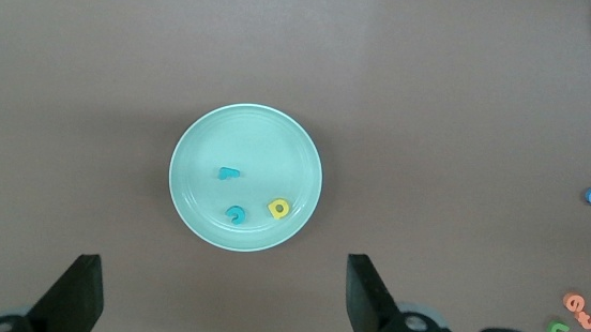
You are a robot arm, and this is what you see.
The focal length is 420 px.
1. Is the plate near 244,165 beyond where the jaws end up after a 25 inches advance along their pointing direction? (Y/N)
N.
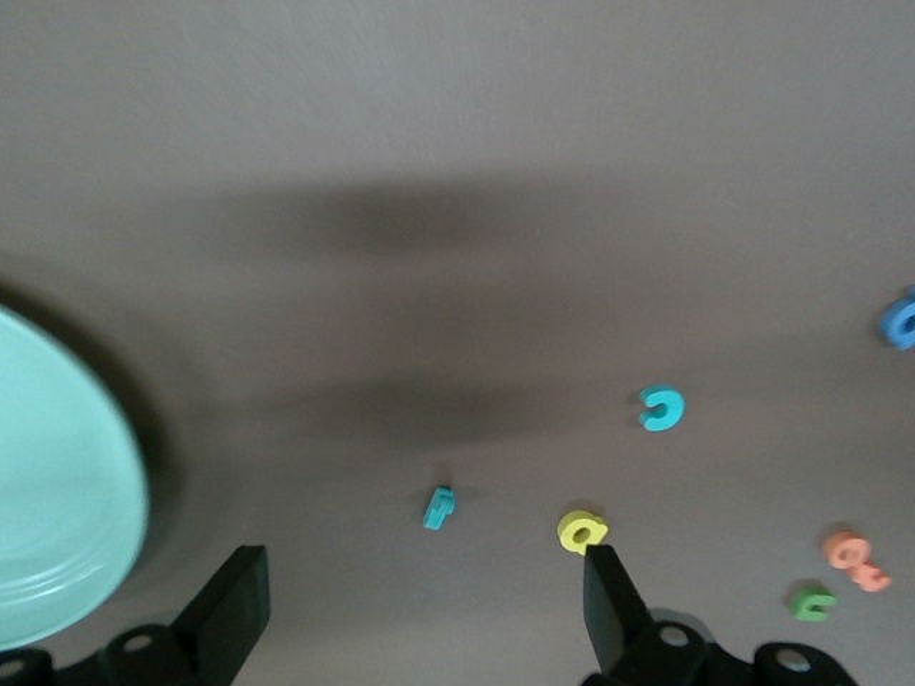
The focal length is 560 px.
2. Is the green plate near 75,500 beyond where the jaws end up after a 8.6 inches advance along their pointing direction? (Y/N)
N.
